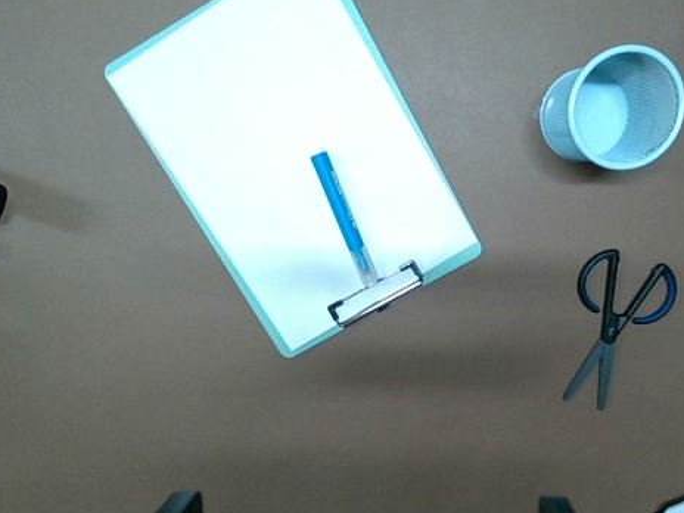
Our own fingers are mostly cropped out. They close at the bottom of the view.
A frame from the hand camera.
the blue marker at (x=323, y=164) range from camera (centimeters): 51.0
shift to point the jaws at the blue marker (centimeters; count right and down as positive): -6.6, -14.3
